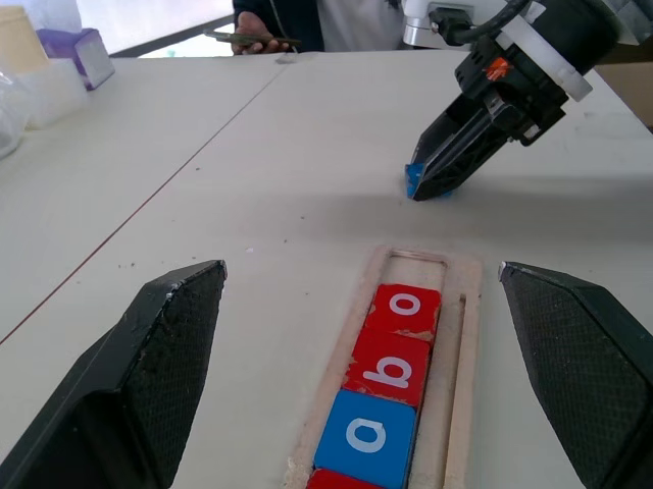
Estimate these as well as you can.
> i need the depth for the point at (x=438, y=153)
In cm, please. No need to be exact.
27
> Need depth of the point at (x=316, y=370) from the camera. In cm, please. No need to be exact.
18
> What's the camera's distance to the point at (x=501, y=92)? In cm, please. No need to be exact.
22
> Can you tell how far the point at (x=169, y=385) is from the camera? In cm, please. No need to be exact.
7
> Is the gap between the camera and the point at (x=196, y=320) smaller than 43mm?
no
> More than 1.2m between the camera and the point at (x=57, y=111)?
no
